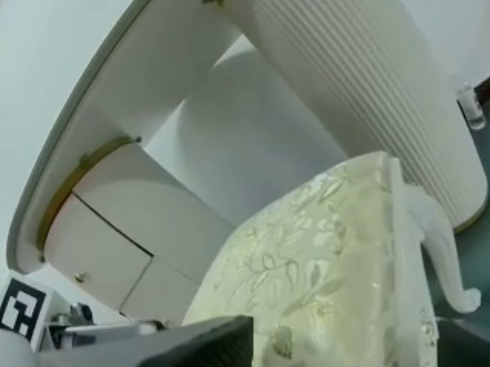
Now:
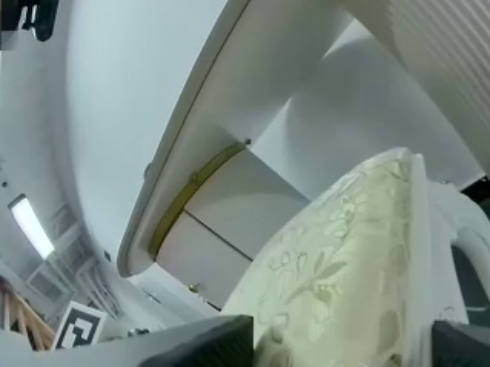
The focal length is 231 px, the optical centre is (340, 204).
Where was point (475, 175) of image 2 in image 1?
hidden
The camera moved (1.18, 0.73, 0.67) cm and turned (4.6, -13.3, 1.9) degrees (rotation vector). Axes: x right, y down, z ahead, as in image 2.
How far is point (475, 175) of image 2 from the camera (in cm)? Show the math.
Same point in image 1: hidden, so can't triangulate
Estimated depth ≈ 74.7 cm
